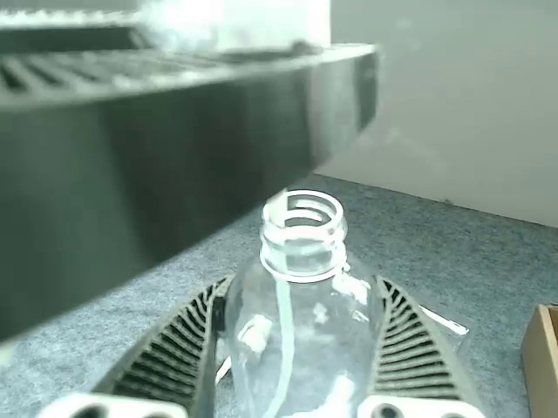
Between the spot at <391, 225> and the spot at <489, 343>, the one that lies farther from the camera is the spot at <391, 225>.
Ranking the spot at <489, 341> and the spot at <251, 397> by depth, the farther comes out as the spot at <489, 341>.
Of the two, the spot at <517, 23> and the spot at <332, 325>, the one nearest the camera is the spot at <332, 325>.
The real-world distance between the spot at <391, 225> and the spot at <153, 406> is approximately 36.3 cm.
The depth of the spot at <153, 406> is 7.2 cm.
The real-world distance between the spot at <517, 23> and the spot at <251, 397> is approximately 39.1 cm.
